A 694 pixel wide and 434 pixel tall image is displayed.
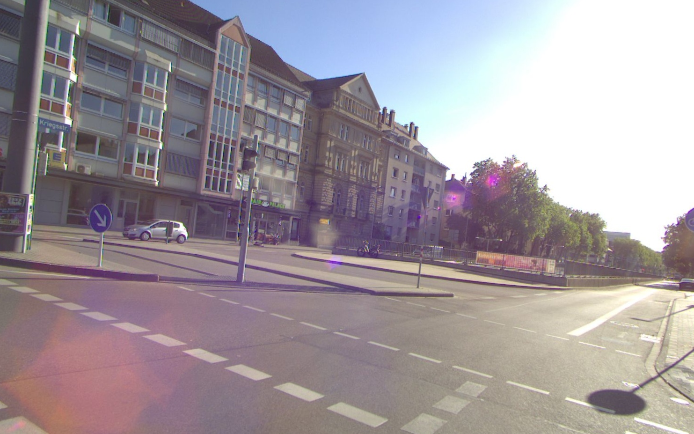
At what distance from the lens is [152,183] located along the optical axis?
3789 centimetres

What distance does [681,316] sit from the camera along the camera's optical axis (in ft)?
58.5

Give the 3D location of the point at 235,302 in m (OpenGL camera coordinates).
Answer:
(-2.12, -1.58, -8.94)

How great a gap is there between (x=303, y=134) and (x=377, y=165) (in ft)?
44.0

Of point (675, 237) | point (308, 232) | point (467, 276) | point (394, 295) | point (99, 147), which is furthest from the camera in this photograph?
point (675, 237)

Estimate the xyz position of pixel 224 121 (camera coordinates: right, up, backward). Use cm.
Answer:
(-1093, 820, -4288)

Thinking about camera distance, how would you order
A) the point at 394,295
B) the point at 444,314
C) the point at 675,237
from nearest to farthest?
the point at 444,314, the point at 394,295, the point at 675,237

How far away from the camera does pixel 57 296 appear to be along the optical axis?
24.5 feet

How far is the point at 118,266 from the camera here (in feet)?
39.0

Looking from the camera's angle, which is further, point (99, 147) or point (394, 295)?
point (99, 147)

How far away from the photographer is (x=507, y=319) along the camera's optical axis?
37.0 feet

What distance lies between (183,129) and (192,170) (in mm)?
5033

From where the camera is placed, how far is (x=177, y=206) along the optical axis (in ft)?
132

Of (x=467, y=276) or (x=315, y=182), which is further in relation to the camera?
(x=315, y=182)

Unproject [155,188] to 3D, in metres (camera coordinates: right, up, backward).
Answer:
(-15.23, 2.13, -38.20)

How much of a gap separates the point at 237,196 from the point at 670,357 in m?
40.1

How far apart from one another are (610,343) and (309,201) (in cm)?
4716

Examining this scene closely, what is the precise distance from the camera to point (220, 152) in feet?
147

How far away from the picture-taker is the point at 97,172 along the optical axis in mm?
35136

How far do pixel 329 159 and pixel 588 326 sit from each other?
4534cm

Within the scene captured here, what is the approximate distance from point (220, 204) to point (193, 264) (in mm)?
28641

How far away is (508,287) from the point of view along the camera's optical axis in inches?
877

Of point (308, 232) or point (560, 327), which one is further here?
point (308, 232)
